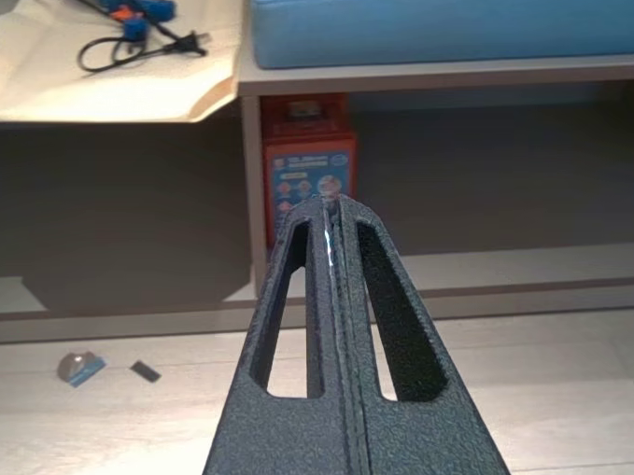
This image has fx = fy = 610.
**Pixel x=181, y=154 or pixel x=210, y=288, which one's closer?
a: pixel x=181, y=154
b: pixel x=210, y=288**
b: pixel x=210, y=288

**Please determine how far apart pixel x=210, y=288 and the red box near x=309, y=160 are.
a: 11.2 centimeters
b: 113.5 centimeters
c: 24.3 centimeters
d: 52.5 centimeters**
c: 24.3 centimeters

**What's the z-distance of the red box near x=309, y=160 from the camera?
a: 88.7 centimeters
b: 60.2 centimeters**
a: 88.7 centimeters

